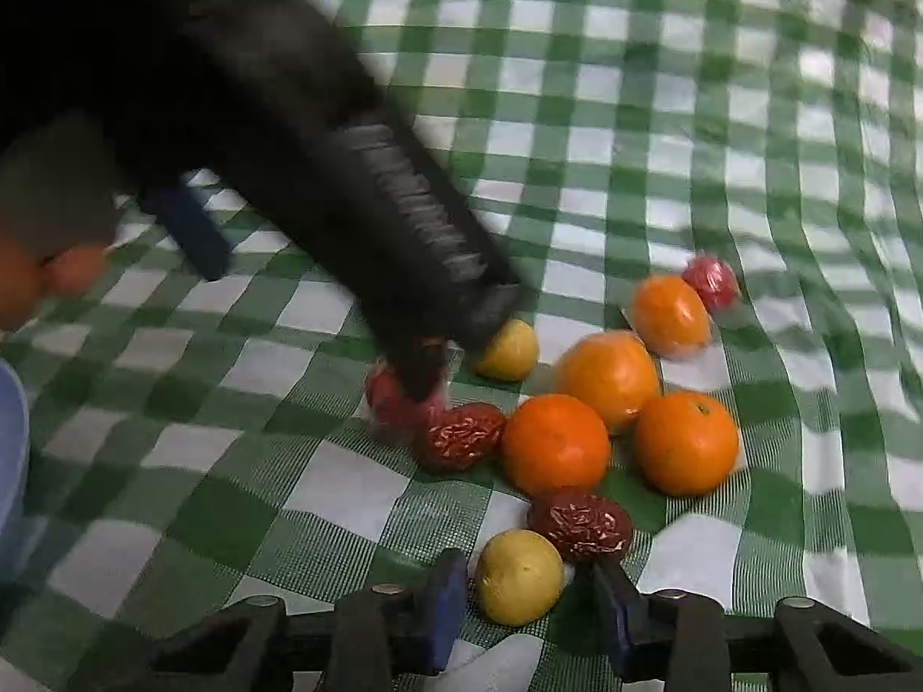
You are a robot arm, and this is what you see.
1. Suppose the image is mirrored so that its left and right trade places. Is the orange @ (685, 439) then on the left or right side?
Left.
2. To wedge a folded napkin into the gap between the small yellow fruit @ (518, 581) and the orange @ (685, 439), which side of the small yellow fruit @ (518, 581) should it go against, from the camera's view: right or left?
Right.
